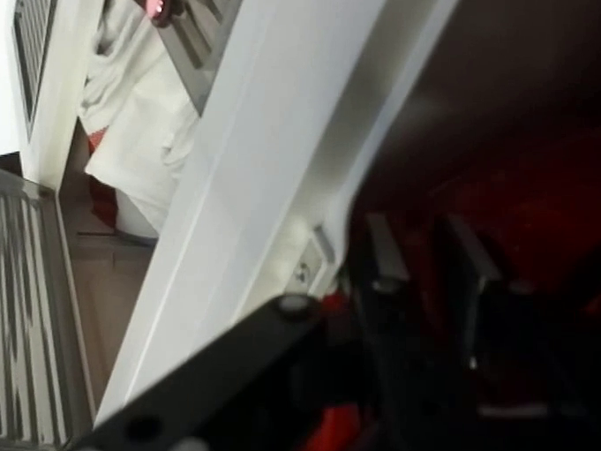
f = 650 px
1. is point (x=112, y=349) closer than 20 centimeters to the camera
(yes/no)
no
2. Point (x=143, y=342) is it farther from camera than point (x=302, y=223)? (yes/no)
yes
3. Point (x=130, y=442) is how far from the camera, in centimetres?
about 9.1 centimeters
